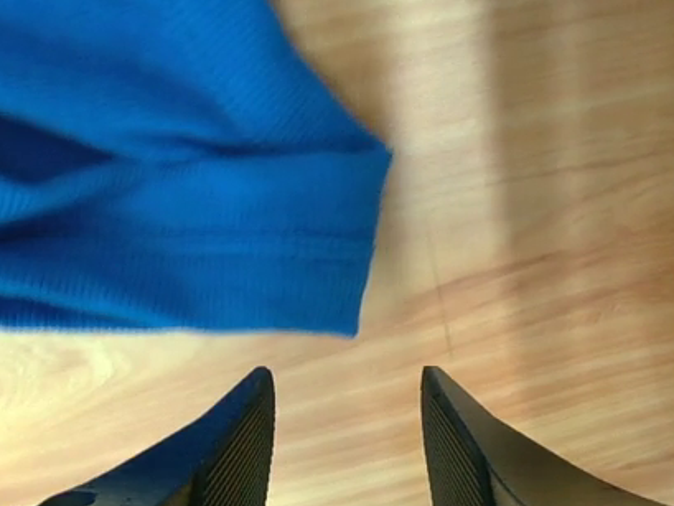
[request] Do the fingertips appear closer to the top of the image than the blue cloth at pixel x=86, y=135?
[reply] Nope.
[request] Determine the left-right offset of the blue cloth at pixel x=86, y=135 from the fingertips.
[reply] Best guess: 58 millimeters to the left.
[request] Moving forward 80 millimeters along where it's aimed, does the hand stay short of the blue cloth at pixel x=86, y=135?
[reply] nope
